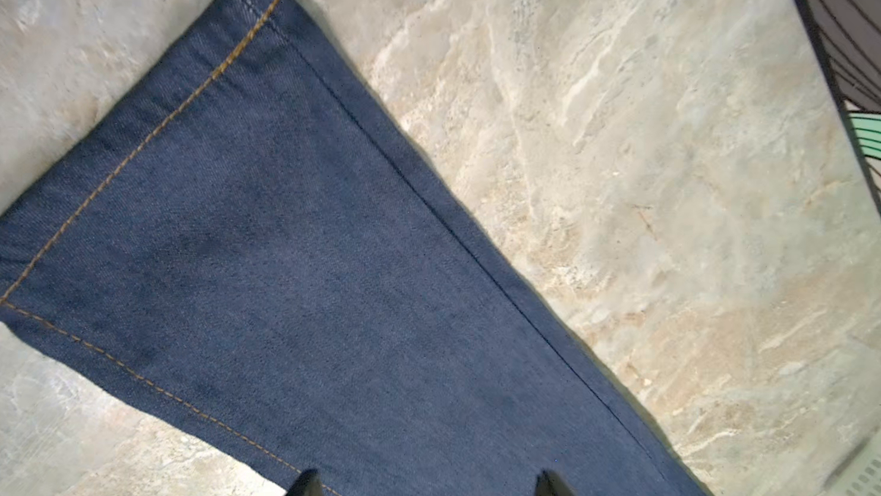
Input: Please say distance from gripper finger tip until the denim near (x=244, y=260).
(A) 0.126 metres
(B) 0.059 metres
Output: (A)
